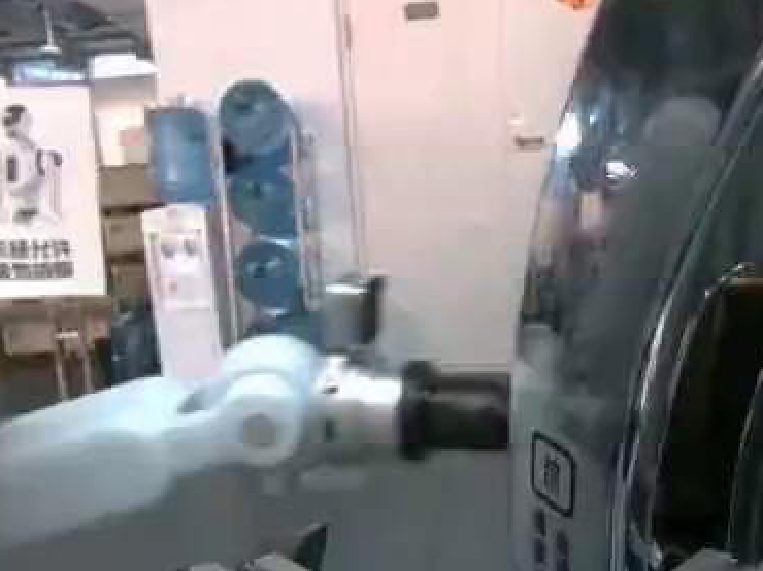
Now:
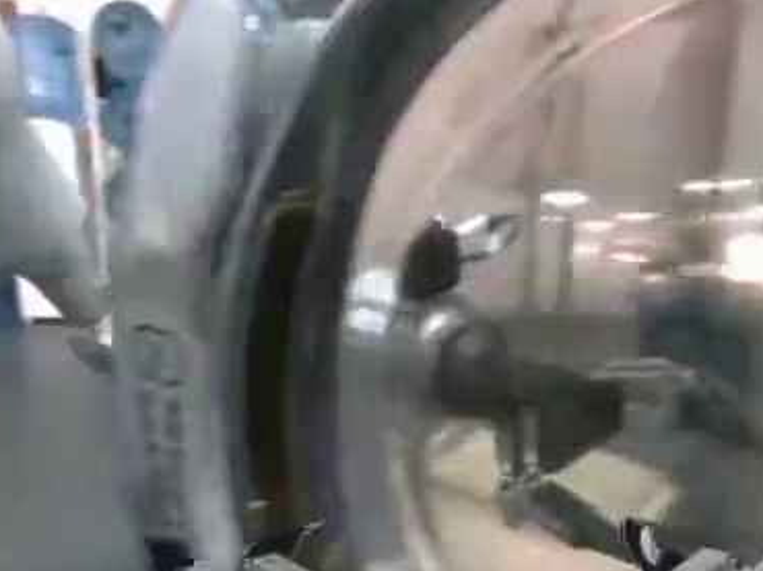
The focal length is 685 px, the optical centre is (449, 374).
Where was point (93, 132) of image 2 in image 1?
[223, 210]
